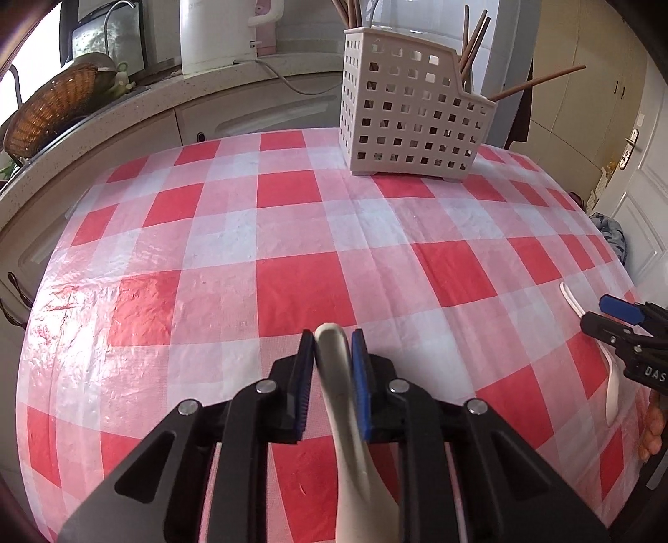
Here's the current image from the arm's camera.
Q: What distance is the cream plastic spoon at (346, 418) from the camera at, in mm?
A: Roughly 105 mm
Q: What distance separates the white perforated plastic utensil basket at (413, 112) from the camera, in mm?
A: Roughly 190 mm
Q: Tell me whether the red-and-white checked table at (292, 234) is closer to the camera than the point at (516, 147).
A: Yes
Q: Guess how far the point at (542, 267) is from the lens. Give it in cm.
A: Roughly 18.8 cm
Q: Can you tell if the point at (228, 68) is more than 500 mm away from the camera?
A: No
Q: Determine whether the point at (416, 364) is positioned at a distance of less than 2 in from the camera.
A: No
